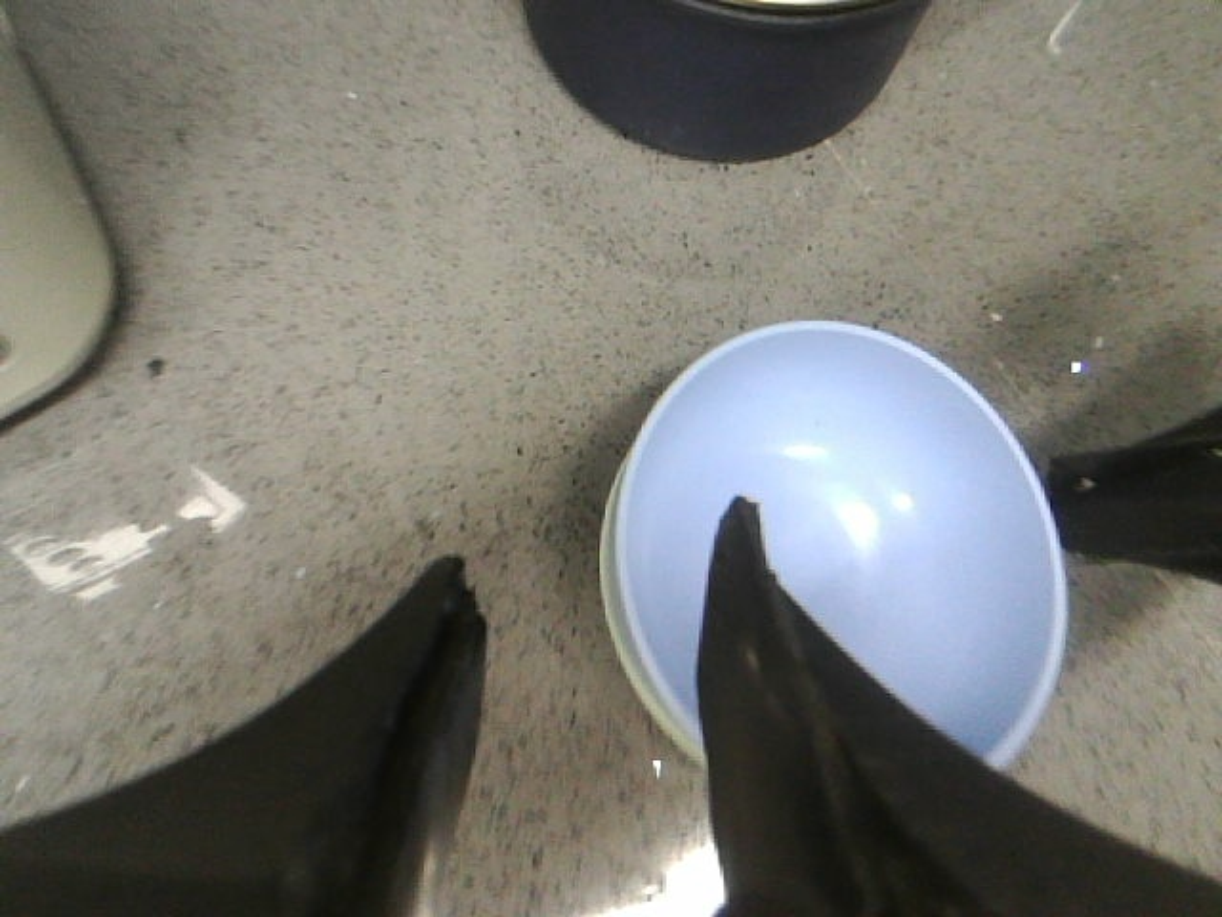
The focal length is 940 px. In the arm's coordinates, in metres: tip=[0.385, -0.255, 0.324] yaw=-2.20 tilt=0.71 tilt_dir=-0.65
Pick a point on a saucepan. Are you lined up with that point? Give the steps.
Saucepan: at (726, 65)
Spot straight below the gripper: (573, 738)
Error right in the image ≈ 0.042 m
Error up in the image ≈ 0.215 m
Image right, in the arm's axes = (cos(yaw), sin(yaw)) = (cos(-2.20), sin(-2.20)) = (-0.589, -0.808)
Image up, in the arm's axes = (-sin(yaw), cos(yaw)) = (0.808, -0.589)
Move = error right · image right + error up · image up = 0.042 · (-0.589, -0.808) + 0.215 · (0.808, -0.589) = (0.149, -0.161) m
Goal = tip + move = (0.385, -0.255) + (0.149, -0.161) = (0.534, -0.416) m
Length of the move = √(0.149² + (-0.161)²) = 0.219 m
Lined up (within 0.02 m)? 0.219 ≥ 0.02, so no
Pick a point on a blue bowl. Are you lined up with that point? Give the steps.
Blue bowl: at (860, 518)
Spot straight below the gripper: (573, 738)
Error right in the image ≈ 0.094 m
Error up in the image ≈ 0.072 m
Image right, in the arm's axes = (cos(yaw), sin(yaw)) = (cos(-2.20), sin(-2.20)) = (-0.589, -0.808)
Image up, in the arm's axes = (-sin(yaw), cos(yaw)) = (0.808, -0.589)
Move = error right · image right + error up · image up = 0.094 · (-0.589, -0.808) + 0.072 · (0.808, -0.589) = (0.003, -0.118) m
Goal = tip + move = (0.385, -0.255) + (0.003, -0.118) = (0.388, -0.373) m
Length of the move = √(0.003² + (-0.118)²) = 0.118 m
Lined up (within 0.02 m)? 0.118 ≥ 0.02, so no
